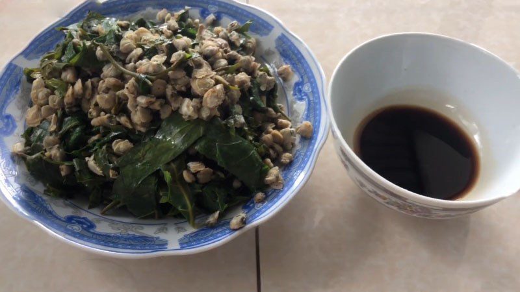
the stir-fried clam distance from viewpoint = 0.37 m
the stir-fried clam width, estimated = 0.17 m
d(the stir-fried clam at (x=158, y=117), the green leaf at (x=156, y=151)) = 0.02 m
the green leaf at (x=156, y=151) length estimate = 0.07 m
true length of the dark brown sauce = 0.08 m
